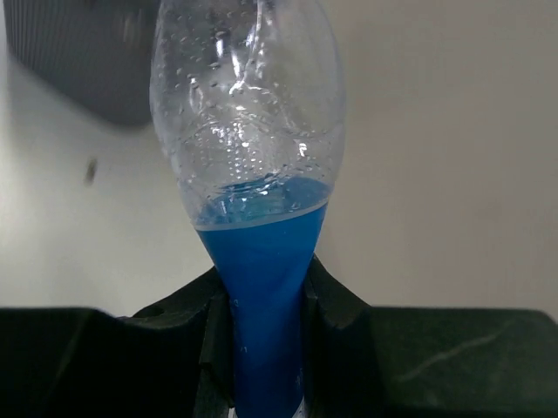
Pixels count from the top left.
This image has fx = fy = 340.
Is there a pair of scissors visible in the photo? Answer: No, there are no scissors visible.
Which sits further from the lens, point (407,195) or point (116,286)? Answer in JSON. Answer: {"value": "point (407,195)"}
In terms of depth, which comes first from the camera: point (482,69) or the spot near (79,52)? Answer in JSON. Answer: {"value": "spot near (79,52)"}
Give me the difference in range between point (130,192) and point (293,279), the first being farther. (Unit: cm) No need to be exact. Answer in JSON. Answer: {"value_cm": 38}
What's the distance to point (76,119) from the camera position? (Unit: cm) No need to be exact. Answer in JSON. Answer: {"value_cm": 45}
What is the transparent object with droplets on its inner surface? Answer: A clear plastic bottle
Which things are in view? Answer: A bottle of blue liquid, black gripper fingers, a dark grey object and a pale surface
